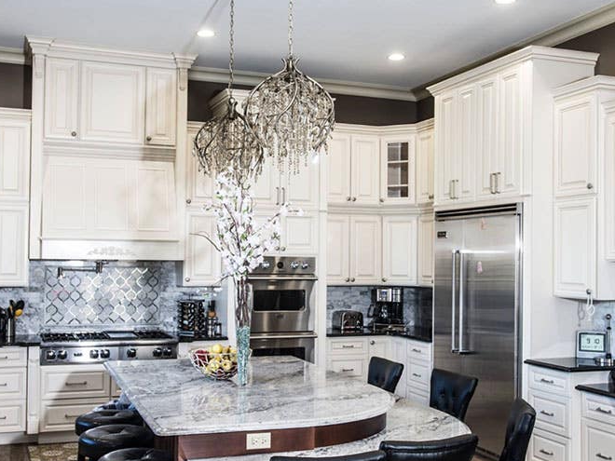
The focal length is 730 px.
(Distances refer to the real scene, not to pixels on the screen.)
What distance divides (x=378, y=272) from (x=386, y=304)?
439 millimetres

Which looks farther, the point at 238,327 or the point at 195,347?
the point at 195,347

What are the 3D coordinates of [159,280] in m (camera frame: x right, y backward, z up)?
(-1.39, -6.82, -0.47)

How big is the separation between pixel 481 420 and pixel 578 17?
10.4ft

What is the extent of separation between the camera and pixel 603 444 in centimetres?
476

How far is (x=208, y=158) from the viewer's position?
4.93m

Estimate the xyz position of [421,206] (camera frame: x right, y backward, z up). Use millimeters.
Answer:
(1122, -7237, 239)

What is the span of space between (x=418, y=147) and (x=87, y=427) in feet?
14.2

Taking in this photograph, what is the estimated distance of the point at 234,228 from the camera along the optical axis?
3.78 m

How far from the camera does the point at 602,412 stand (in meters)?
4.76

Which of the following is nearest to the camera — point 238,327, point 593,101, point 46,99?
point 238,327

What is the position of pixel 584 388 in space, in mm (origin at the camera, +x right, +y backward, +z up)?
(1818, -4864, -1041)

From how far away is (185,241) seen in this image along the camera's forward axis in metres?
6.49

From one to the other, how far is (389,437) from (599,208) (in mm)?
2555

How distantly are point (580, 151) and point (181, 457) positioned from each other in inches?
141

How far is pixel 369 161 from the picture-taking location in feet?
24.0

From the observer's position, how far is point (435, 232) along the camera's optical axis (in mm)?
6428

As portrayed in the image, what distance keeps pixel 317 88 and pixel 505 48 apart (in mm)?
3033

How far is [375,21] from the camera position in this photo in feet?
18.4

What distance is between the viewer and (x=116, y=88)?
6262 mm

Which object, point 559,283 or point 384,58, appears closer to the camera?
point 559,283

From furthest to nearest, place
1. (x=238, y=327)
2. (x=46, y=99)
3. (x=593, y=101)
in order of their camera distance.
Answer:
1. (x=46, y=99)
2. (x=593, y=101)
3. (x=238, y=327)
